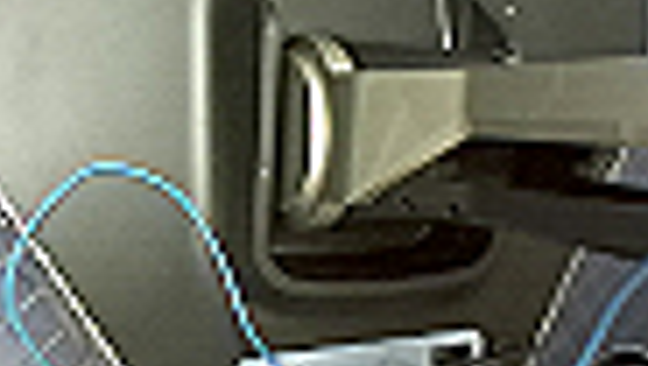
less depth (the spot at <362, 158> vs the spot at <186, 334>)	spot at <362, 158>
the spot at <454, 24> camera range (cm)	54.1
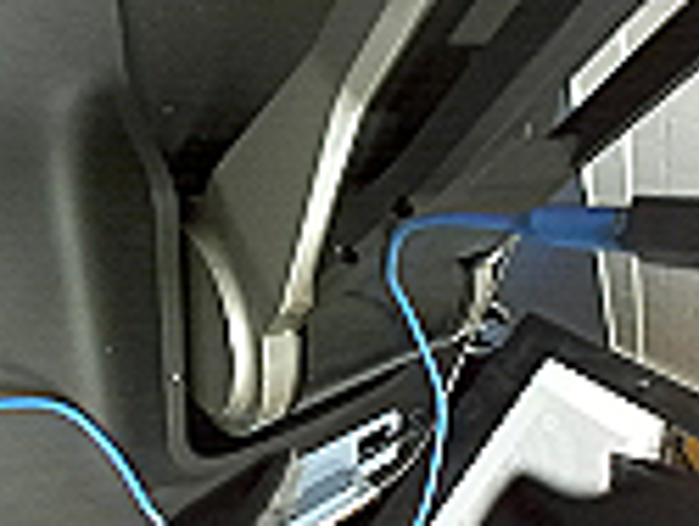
less depth (the spot at <58, 109> vs the spot at <304, 416>)	spot at <58, 109>
the spot at <226, 304> camera range (cm)	22.0
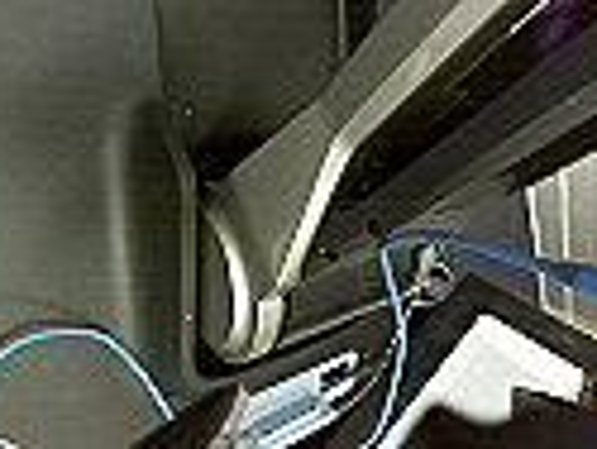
less depth (the spot at <236, 74> vs the spot at <150, 83>)	spot at <150, 83>
the spot at <121, 274> camera range (cm)	28.3
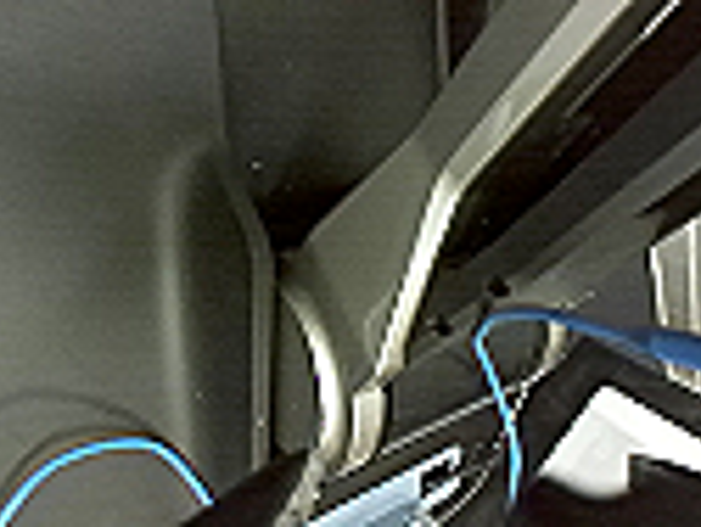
less depth (the spot at <19, 243> vs the spot at <468, 367>)	spot at <19, 243>
the spot at <47, 165> camera range (cm)	21.8
